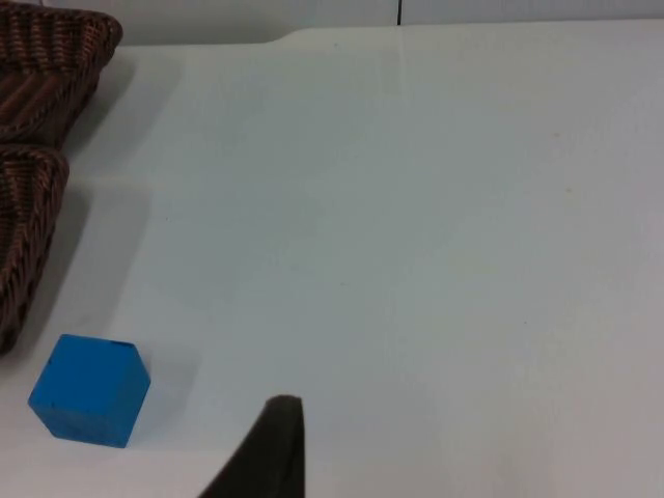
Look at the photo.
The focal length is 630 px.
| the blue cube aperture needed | 64 mm. |
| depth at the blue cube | 384 mm. |
